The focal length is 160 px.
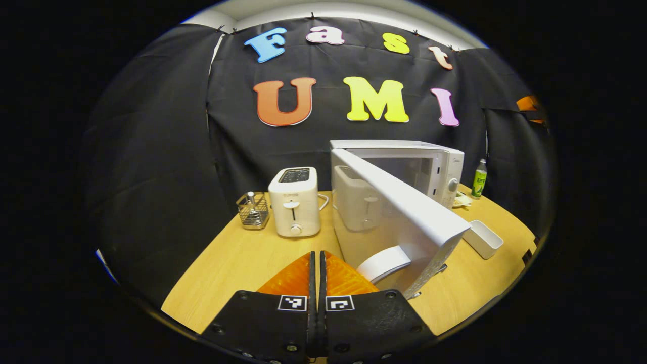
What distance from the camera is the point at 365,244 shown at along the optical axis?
0.618 feet

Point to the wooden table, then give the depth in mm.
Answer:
[237, 257], 309 mm

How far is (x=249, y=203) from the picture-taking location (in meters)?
0.407

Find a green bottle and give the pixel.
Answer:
(479, 178)

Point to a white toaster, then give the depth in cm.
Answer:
[294,202], 36.2 cm

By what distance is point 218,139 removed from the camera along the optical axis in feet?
2.111

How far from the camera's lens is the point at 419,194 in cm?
12.1

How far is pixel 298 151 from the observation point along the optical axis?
2.424 feet

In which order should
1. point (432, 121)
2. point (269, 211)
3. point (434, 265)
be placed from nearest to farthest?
point (434, 265)
point (269, 211)
point (432, 121)

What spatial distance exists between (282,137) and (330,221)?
1.607ft

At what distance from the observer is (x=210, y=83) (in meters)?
0.523

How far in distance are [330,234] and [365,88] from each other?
793 mm

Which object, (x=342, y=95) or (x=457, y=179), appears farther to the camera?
(x=342, y=95)

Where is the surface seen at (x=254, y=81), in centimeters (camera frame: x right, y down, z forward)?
(-33.7, -58.2, 59.8)

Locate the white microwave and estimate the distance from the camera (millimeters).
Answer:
(444, 164), 372 millimeters

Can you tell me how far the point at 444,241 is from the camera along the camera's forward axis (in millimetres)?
67

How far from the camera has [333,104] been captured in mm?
698

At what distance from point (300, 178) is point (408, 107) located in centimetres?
75.7

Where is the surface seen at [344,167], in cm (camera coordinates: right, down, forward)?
(3.7, -3.2, 26.1)

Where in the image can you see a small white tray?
(482, 237)

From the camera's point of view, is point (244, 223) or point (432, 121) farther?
point (432, 121)

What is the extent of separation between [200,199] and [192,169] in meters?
0.166

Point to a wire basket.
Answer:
[252,209]
